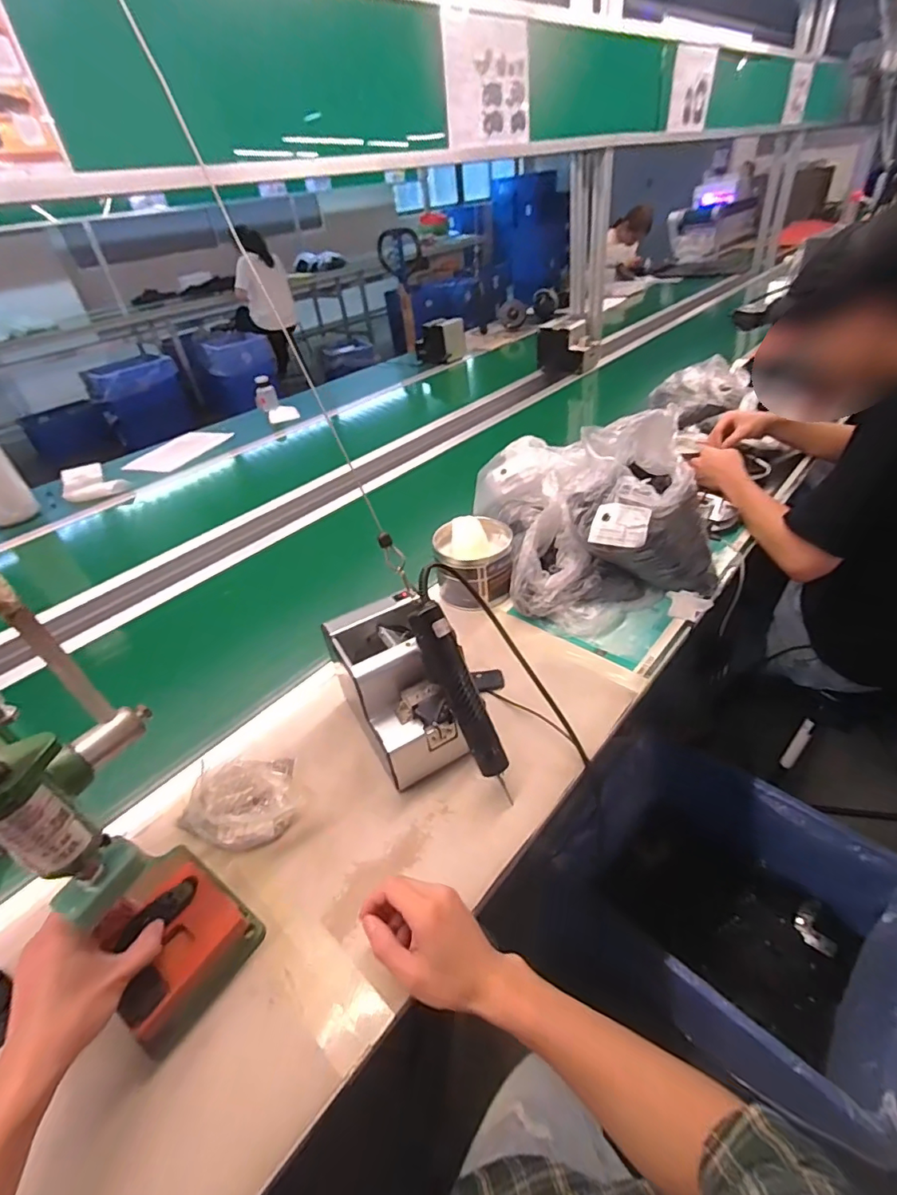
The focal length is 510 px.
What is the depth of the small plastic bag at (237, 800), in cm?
58.4
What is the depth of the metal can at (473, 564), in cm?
84.0
